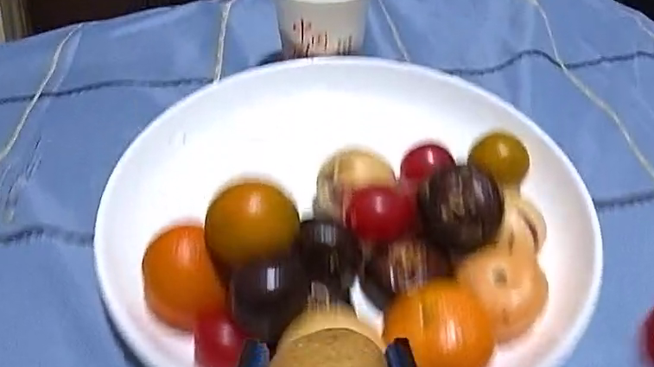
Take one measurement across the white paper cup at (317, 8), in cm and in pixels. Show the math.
Physical size ≈ 6.0 cm
Endpoints: (276, 11), (368, 6)
Apparent size = √((368 − 276)² + (11 − 6)²) = 92 px
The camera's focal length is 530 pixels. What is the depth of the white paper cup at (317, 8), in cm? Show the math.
Depth = focal length × physical size / apparent size = 530 × 6.0 / 92 = 34.6 cm
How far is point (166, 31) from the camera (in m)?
0.441
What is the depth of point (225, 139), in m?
0.322
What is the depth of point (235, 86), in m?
0.329
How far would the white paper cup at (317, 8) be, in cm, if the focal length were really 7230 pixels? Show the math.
Depth = focal length × physical size / apparent size = 7230 × 6.0 / 92 = 471.5 cm
